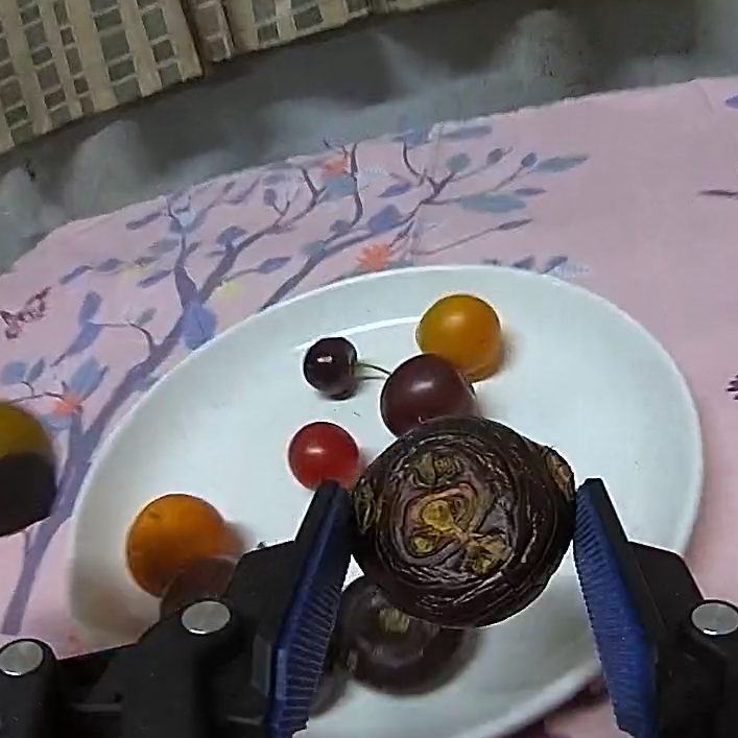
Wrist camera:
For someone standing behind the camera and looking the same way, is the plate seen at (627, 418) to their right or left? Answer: Right
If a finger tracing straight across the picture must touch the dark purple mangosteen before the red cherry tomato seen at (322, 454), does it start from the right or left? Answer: Right
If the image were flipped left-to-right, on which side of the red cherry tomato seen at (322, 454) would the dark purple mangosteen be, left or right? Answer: Left
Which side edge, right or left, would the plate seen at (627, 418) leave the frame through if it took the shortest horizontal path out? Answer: Right
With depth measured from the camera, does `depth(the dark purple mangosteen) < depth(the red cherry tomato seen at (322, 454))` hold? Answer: Yes
